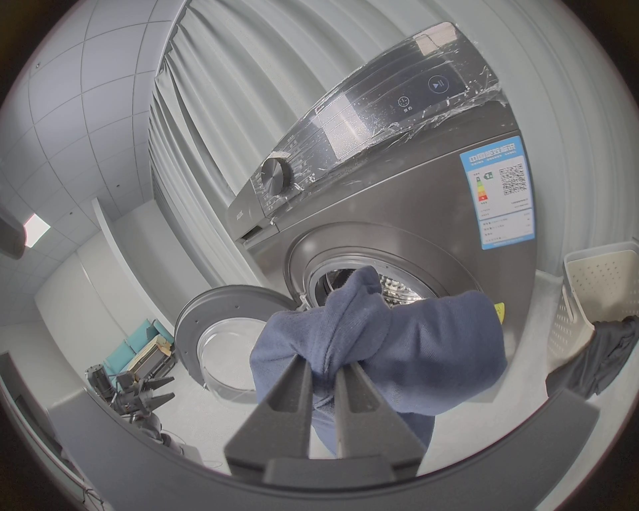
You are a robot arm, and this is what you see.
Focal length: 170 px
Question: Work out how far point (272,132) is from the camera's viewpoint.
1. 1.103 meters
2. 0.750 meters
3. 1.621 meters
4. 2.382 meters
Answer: 2.

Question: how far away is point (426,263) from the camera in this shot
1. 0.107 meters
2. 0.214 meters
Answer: 2.

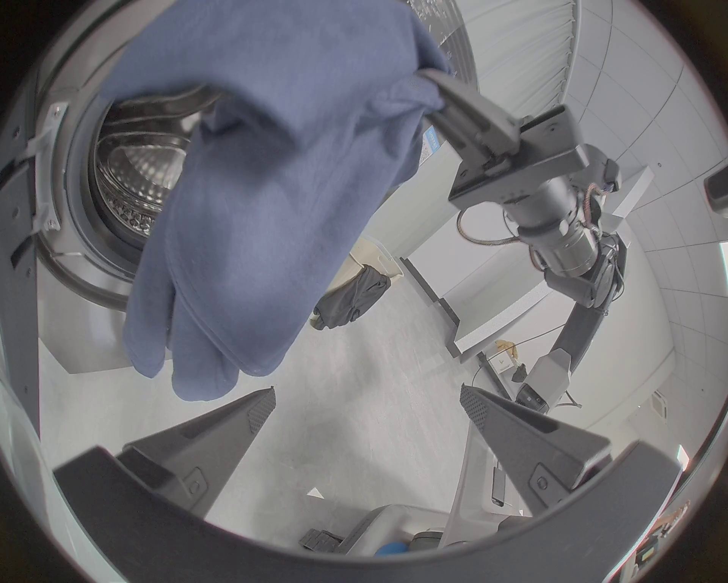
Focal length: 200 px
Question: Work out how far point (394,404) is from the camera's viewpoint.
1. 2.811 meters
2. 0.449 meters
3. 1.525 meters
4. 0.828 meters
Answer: 4.

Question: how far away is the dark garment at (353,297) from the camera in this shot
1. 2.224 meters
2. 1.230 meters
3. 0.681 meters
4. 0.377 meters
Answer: 3.

